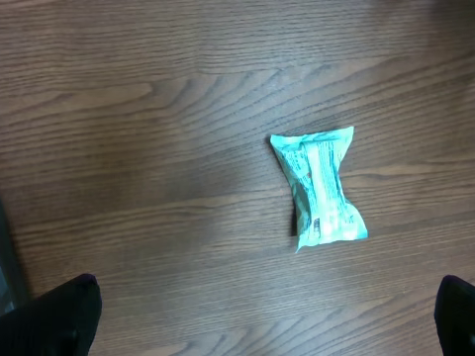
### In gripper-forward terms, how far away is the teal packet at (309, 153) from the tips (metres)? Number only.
0.243

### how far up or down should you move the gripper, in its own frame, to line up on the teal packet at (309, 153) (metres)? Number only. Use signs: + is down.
0.052

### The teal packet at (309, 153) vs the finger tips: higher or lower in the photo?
Higher.

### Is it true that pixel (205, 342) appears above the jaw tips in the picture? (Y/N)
N.

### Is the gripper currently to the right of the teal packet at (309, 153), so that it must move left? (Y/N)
N.

